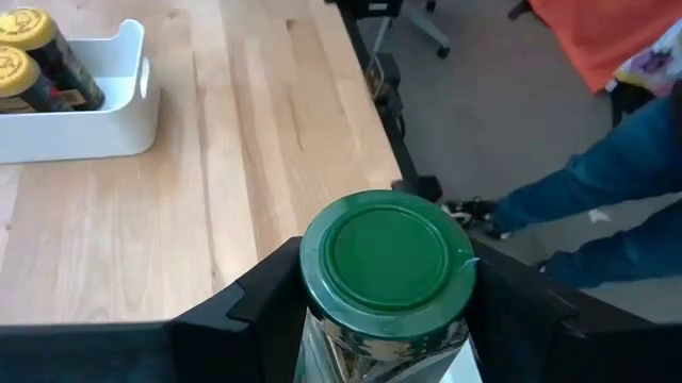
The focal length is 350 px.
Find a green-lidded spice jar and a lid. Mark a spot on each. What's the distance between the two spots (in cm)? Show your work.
Green-lidded spice jar: pixel (389, 267), depth ≈ 8.7 cm
Lid: pixel (19, 72), depth ≈ 30.0 cm
Difference in the image plane ≈ 32.1 cm
Depth difference = 30.0 − 8.7 = 21.3 cm
Straight-line distance = √(difference in the image plane² + depth difference²) = √(32.1² + 21.3²) = 38.5 cm
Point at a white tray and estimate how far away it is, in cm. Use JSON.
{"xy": [110, 132], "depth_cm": 35.2}
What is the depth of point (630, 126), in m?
0.775
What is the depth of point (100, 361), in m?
0.035
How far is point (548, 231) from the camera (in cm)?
136.7
